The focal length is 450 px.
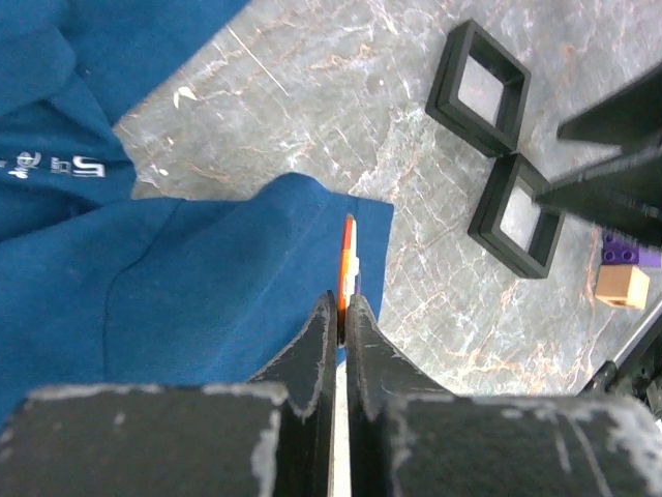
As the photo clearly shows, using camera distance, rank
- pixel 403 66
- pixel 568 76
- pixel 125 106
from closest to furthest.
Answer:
pixel 125 106, pixel 403 66, pixel 568 76

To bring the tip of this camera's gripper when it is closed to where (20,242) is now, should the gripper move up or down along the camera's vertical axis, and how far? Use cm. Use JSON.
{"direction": "up", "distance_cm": 2.1}

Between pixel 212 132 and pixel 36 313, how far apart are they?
11.9 cm

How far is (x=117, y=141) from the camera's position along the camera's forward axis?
201mm

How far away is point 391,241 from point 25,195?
19.2 centimetres

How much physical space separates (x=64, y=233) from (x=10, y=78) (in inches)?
2.38

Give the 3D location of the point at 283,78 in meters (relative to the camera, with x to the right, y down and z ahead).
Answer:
(-0.026, -0.096, 0.252)

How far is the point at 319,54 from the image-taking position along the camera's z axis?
10.35 inches

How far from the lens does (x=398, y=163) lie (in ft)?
0.947

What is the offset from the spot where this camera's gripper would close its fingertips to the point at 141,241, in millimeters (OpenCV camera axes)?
(-81, -22, 34)

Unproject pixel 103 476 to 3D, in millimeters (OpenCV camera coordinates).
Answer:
(-15, 15, 30)

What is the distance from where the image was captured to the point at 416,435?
3.1 centimetres

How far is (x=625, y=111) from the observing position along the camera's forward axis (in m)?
0.307

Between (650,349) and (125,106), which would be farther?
(650,349)

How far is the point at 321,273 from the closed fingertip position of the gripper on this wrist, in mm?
108

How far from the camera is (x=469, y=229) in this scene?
12.45 inches

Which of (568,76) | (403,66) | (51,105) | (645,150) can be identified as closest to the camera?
(51,105)

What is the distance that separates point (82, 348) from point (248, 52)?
17.0 centimetres

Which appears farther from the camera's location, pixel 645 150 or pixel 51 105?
pixel 645 150

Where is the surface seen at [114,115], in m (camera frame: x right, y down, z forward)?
(-0.098, -0.060, 0.205)

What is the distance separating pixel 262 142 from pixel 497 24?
0.730ft

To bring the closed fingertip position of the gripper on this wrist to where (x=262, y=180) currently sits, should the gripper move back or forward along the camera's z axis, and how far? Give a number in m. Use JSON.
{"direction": "forward", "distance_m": 0.095}

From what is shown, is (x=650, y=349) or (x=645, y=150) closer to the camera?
(x=645, y=150)

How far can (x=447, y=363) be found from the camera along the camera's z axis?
0.997 ft

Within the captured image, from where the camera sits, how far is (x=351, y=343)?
3.98 inches

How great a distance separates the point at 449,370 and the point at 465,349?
0.020m

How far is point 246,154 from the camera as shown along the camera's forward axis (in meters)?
0.240
